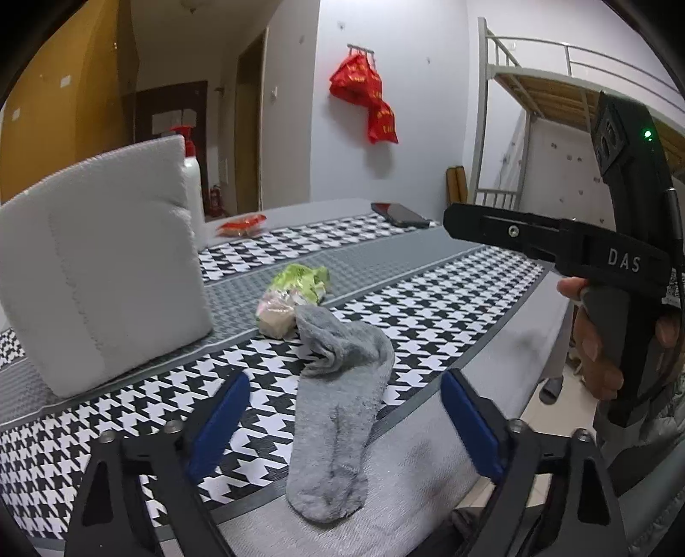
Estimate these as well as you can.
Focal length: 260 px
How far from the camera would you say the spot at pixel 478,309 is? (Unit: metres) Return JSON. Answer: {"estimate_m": 0.260}
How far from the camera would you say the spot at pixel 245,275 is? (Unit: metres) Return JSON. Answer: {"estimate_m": 0.302}
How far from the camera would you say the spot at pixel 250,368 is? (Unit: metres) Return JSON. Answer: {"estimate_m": 0.183}
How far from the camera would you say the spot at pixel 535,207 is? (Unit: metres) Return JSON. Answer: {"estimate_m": 1.691}
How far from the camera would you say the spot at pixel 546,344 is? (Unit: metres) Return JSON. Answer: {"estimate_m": 0.210}
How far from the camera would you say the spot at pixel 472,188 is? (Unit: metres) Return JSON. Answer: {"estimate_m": 1.254}
